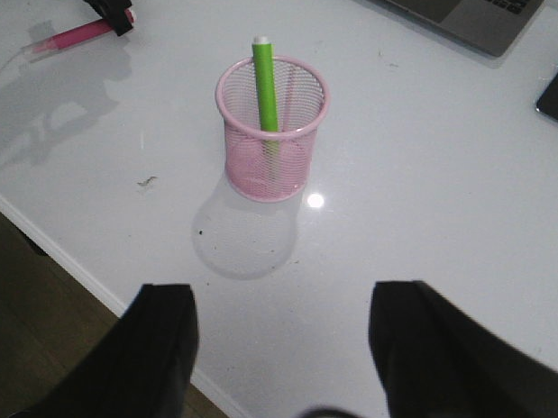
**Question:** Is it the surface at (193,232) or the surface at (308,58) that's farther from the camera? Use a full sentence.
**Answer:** Between the surface at (193,232) and the surface at (308,58), the more distant from the lens is the surface at (308,58).

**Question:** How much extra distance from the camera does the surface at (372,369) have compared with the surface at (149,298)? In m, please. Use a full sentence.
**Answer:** From the viewpoint, the surface at (372,369) is farther than the surface at (149,298) by approximately 0.24 meters.

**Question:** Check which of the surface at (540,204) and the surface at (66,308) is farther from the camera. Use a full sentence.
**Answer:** Of the two, the surface at (540,204) and the surface at (66,308), the farther is the surface at (66,308).

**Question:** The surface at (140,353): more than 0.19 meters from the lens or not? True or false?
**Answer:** false

